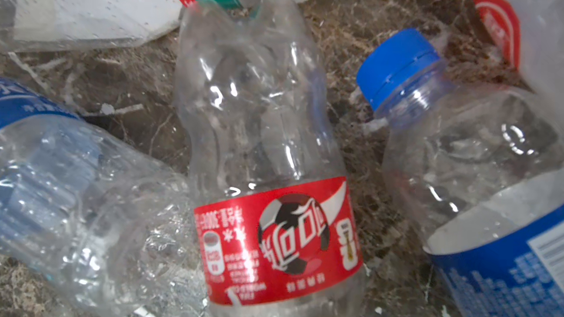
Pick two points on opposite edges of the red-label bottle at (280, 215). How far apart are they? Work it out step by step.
Actual size ≈ 5.4 cm
Edge pixels: (197, 230), (350, 204)
Apparent size = √((350 − 197)² + (230 − 204)²) = 155 px
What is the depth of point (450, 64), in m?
0.14
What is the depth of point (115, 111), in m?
0.17
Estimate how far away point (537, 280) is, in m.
0.08
